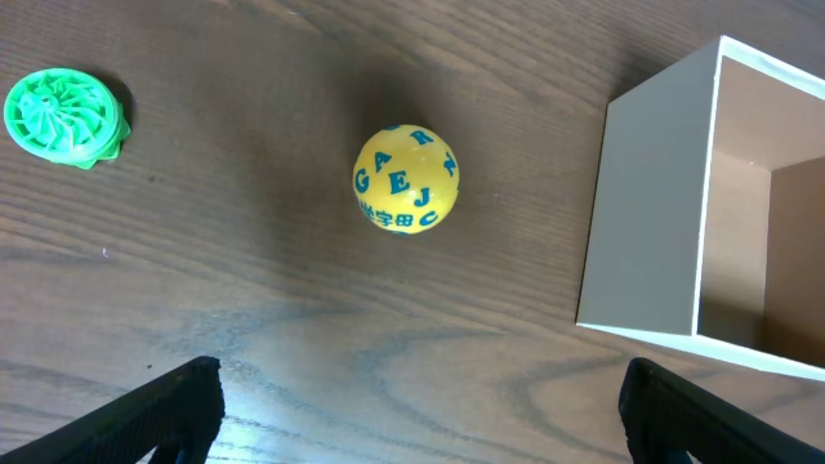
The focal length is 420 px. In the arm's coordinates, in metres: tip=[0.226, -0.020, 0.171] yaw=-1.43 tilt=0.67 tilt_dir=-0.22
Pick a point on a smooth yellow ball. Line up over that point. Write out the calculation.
Smooth yellow ball: at (405, 173)
Going straight down, the gripper lands at: (335, 329)
Gap right in the picture ≈ 0.028 m
Gap up in the picture ≈ 0.088 m
Picture right, in the arm's axes = (cos(yaw), sin(yaw)) = (cos(-1.43), sin(-1.43)) = (0.140, -0.990)
Picture up, in the arm's axes = (-sin(yaw), cos(yaw)) = (0.990, 0.140)
Move = gap right * picture right + gap up * picture up = 0.028 * (0.140, -0.990) + 0.088 * (0.990, 0.140) = (0.091, -0.015) m
Goal = tip + move = (0.226, -0.020) + (0.091, -0.015) = (0.317, -0.035) m
Distance to move = sqrt(0.091^2 + (-0.015)^2) = 0.092 m
Lined up before moving (within 0.02 m)? 0.092 >= 0.02, so no
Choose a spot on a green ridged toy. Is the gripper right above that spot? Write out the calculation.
Green ridged toy: at (67, 126)
Going straight down, the gripper lands at: (335, 329)
Gap right in the picture ≈ -0.151 m
Gap up in the picture ≈ 0.109 m
Picture right, in the arm's axes = (cos(yaw), sin(yaw)) = (cos(-1.43), sin(-1.43)) = (0.140, -0.990)
Picture up, in the arm's axes = (-sin(yaw), cos(yaw)) = (0.990, 0.140)
Move = gap right * picture right + gap up * picture up = -0.151 * (0.140, -0.990) + 0.109 * (0.990, 0.140) = (0.087, 0.165) m
Goal = tip + move = (0.226, -0.020) + (0.087, 0.165) = (0.313, 0.145) m
Distance to move = sqrt(0.087^2 + 0.165^2) = 0.187 m
Lined up (within 0.02 m)? 0.187 >= 0.02, so no
